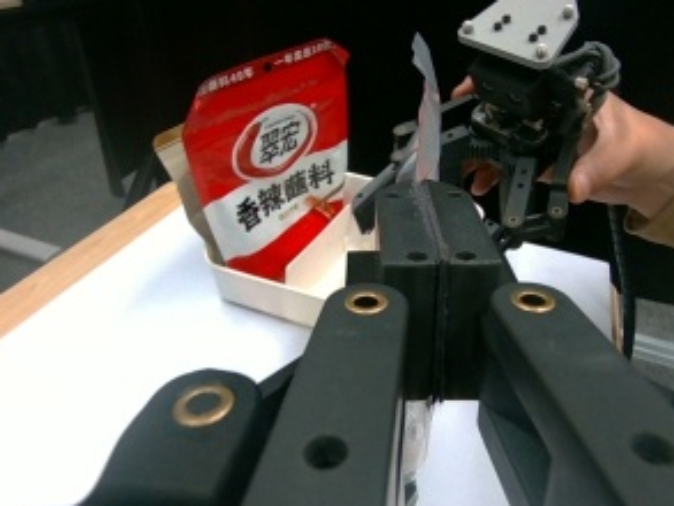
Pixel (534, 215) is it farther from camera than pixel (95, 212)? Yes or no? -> No
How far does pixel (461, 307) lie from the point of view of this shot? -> 0.086 m
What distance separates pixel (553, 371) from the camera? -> 0.060 m
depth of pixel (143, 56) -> 1.404 m
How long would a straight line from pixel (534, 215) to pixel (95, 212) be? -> 1.879 m
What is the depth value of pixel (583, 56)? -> 0.253 m
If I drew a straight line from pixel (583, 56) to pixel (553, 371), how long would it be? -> 0.250 m
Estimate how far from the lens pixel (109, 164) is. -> 1.577 m
